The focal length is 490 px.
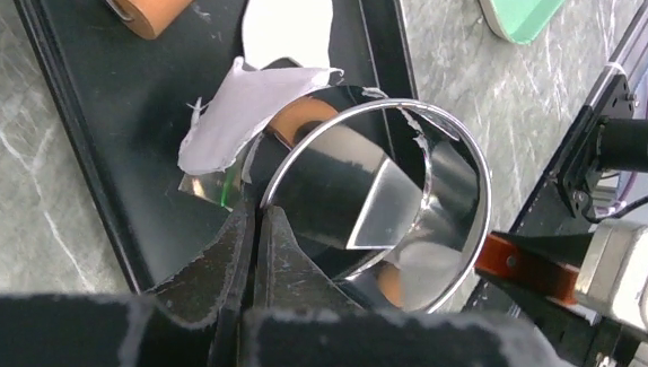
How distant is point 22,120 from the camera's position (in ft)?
0.730

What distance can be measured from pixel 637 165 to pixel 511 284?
0.348 metres

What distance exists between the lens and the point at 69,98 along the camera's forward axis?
9.22 inches

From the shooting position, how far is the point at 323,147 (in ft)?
0.506

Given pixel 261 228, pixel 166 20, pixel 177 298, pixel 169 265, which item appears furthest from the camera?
pixel 169 265

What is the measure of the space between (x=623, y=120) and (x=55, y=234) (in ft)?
2.012

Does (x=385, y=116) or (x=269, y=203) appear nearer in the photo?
(x=269, y=203)

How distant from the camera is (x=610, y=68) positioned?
0.641 meters

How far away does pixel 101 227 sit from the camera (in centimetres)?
25.4

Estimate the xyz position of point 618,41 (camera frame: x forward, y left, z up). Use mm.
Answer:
(650, -380, 185)

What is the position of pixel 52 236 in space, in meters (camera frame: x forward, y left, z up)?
(0.239, 0.139, -0.027)

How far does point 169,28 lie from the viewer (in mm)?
264

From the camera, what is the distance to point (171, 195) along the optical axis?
0.277m

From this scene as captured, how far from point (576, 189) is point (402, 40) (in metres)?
0.355

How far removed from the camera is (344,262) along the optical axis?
170mm

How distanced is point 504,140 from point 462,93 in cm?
8.6

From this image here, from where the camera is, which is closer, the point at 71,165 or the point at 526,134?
the point at 71,165

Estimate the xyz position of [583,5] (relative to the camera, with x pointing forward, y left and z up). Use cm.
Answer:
(57.9, -30.1, 20.8)

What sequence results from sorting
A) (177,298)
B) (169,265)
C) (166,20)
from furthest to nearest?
(169,265), (166,20), (177,298)

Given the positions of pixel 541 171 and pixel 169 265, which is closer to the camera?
pixel 169 265

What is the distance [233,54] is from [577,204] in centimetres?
48.2

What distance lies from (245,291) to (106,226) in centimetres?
19.6

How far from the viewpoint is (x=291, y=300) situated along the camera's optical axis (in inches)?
3.10
